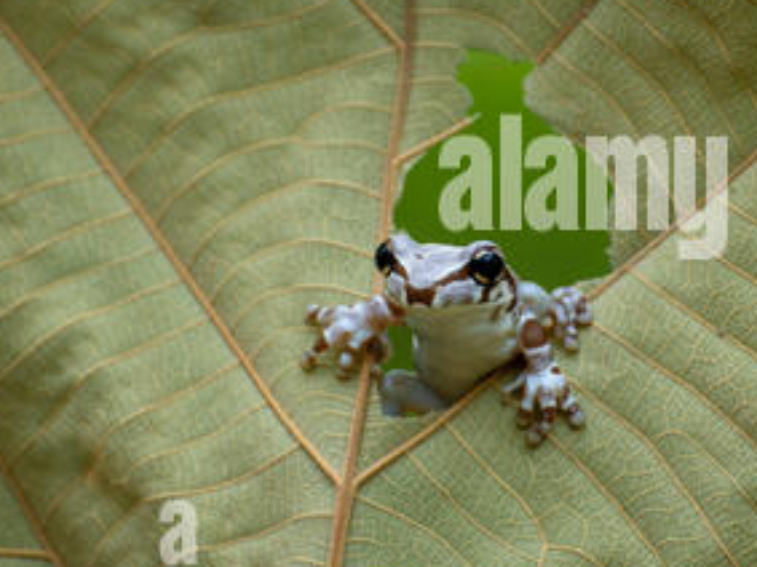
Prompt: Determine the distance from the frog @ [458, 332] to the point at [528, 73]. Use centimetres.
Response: 4 centimetres.

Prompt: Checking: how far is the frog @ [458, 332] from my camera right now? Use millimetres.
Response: 203 millimetres.

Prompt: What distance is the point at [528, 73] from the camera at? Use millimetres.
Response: 196 millimetres.

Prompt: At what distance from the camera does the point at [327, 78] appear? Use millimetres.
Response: 195 millimetres.

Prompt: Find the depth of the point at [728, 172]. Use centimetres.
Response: 19 centimetres.

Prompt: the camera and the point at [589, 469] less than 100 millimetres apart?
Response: Nope.

